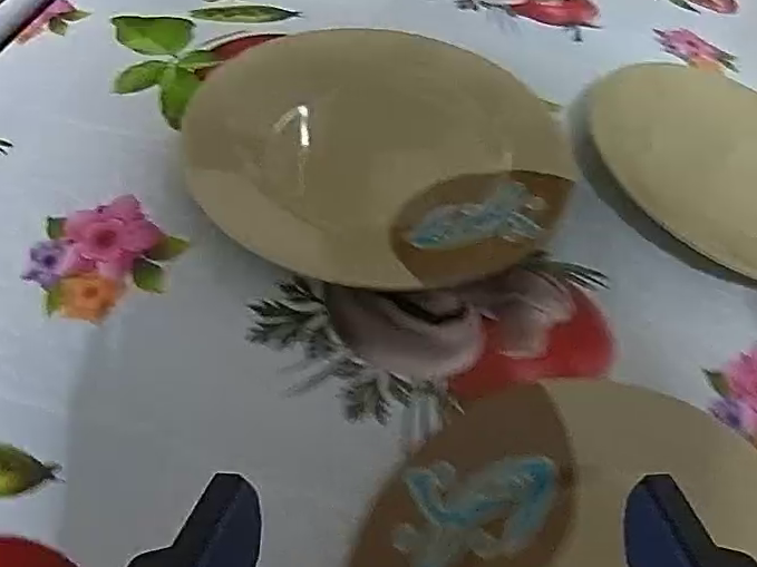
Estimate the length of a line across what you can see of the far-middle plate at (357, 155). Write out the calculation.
Real size ≈ 14.4 cm
Opposite edges: (186, 115), (563, 202)
Apparent size = √((563 - 186)² + (202 - 115)²) = 387 px
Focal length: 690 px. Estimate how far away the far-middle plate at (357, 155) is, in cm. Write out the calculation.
Distance from the camera = focal length · real size / apparent size = 690 · 14.4 / 387 = 25.7 cm
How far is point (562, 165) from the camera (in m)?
0.26
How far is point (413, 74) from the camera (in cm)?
28.4
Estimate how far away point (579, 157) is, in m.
0.29
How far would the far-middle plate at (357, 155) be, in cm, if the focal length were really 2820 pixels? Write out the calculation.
Distance from the camera = focal length · real size / apparent size = 2820 · 14.4 / 387 = 104.9 cm
